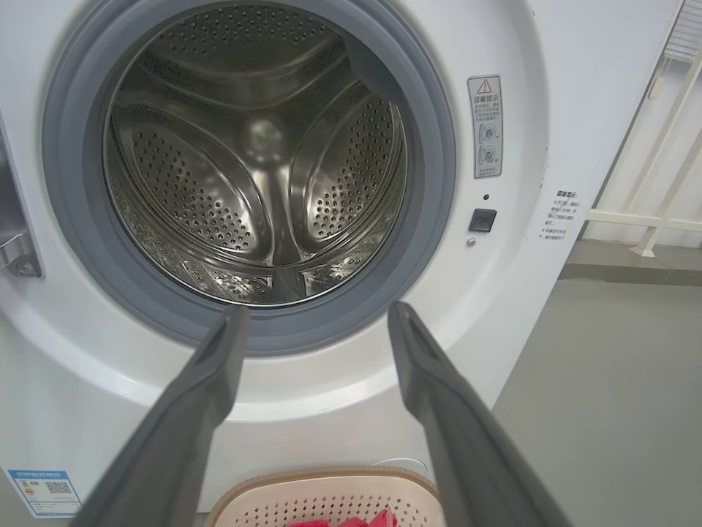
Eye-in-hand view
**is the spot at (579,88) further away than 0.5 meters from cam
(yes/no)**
No.

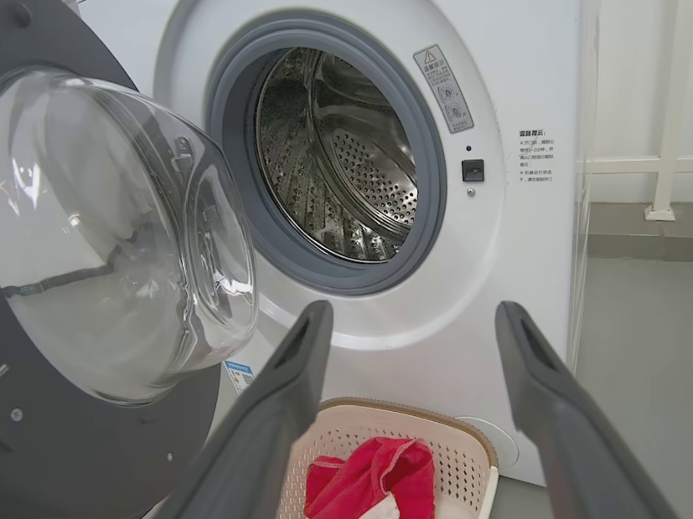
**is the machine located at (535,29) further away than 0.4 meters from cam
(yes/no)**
No.

